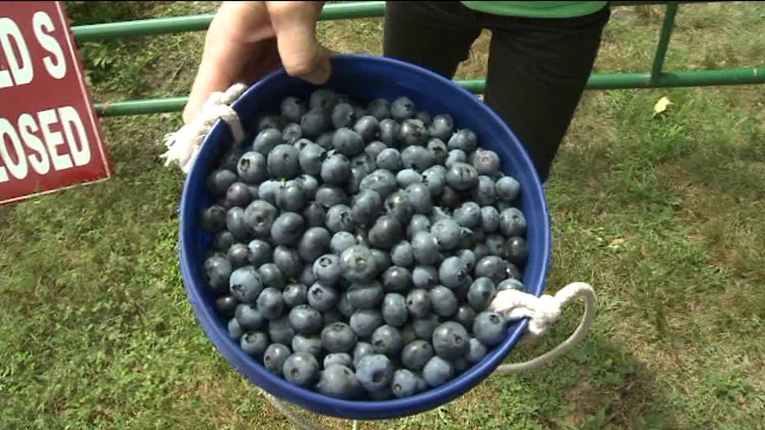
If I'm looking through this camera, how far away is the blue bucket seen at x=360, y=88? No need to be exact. Depth: 0.70 metres.
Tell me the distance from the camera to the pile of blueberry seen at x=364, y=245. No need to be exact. 0.65 metres or so.
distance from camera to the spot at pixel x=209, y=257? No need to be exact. Maybe 0.66 metres.
